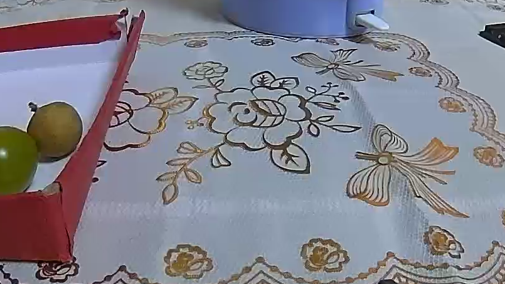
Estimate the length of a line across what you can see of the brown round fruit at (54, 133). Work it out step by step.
Real size ≈ 2.8 cm
Opposite edges: (54, 101), (54, 158)
Apparent size = 158 - 101 = 57 px
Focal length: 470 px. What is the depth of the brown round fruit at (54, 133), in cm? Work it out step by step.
Distance from the camera = focal length * real size / apparent size = 470 * 2.8 / 57 = 23.1 cm
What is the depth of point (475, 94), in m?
0.286
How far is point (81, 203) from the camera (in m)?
0.190
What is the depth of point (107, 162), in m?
0.228
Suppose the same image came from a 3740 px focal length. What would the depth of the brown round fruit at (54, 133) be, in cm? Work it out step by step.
Distance from the camera = focal length * real size / apparent size = 3740 * 2.8 / 57 = 183.7 cm
